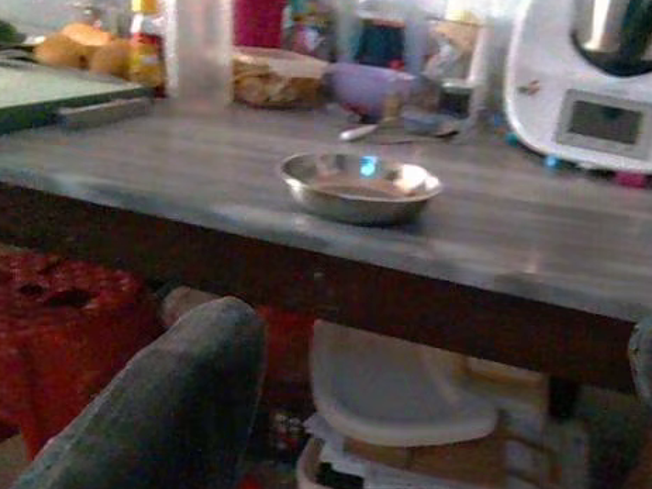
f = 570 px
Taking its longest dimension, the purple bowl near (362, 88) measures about 11 centimetres.
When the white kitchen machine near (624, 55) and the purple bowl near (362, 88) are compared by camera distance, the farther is the purple bowl.
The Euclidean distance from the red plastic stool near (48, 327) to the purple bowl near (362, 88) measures 51 centimetres.
